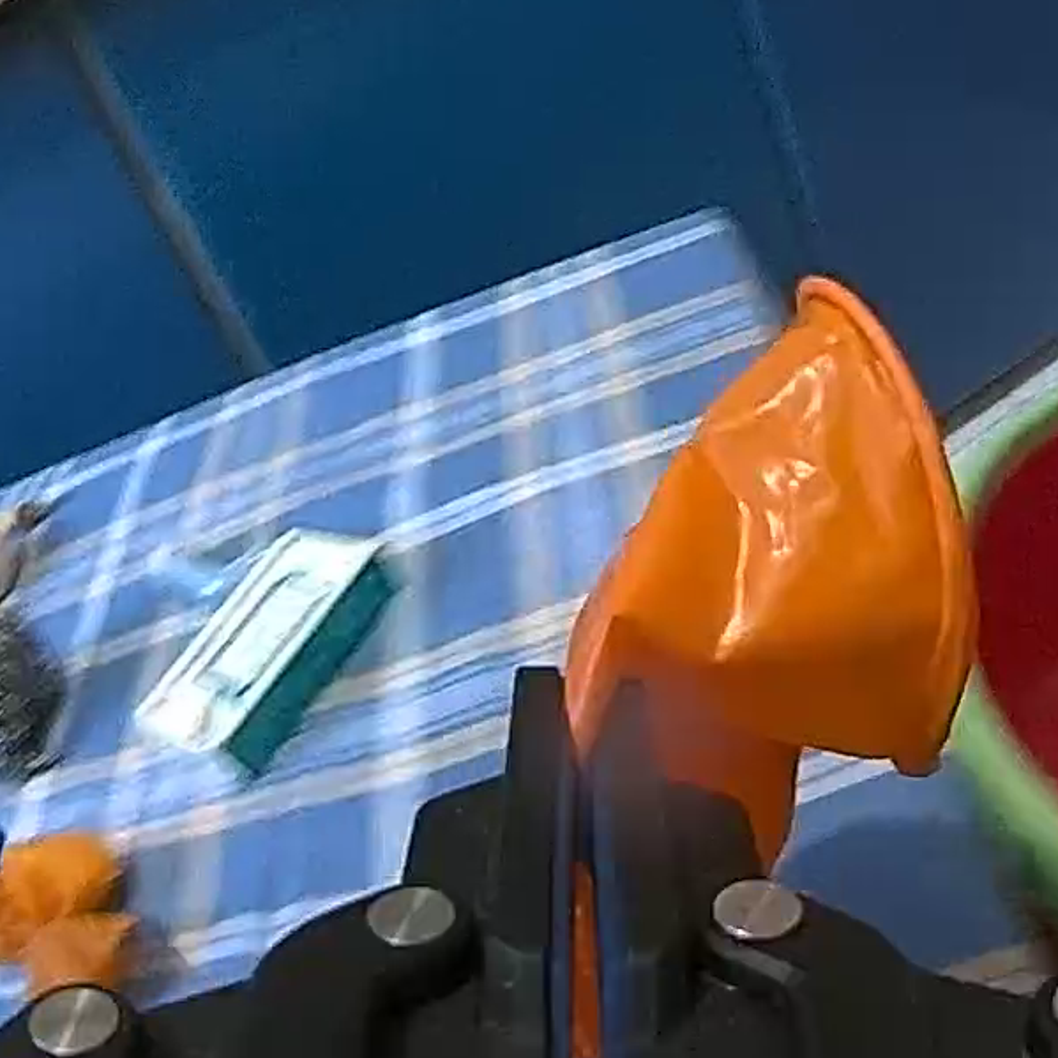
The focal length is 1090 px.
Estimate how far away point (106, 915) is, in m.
0.286
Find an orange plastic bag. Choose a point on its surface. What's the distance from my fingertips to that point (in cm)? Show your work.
Where the fingertips would meet: pixel (584, 719), depth ≈ 12.9 cm
Orange plastic bag: pixel (783, 603), depth ≈ 11.4 cm
Forward = object depth - fingertip depth = 11.4 - 12.9 = -1.5 cm
Right of the fingertips ≈ 2.1 cm
Down from the fingertips ≈ -1.7 cm
Straight-line distance = sqrt(forward^2 + right^2 + down^2) = sqrt((-1.5)^2 + 2.1^2 + (-1.7)^2) = 3.1 cm
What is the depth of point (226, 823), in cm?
30.4
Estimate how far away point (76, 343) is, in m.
0.720
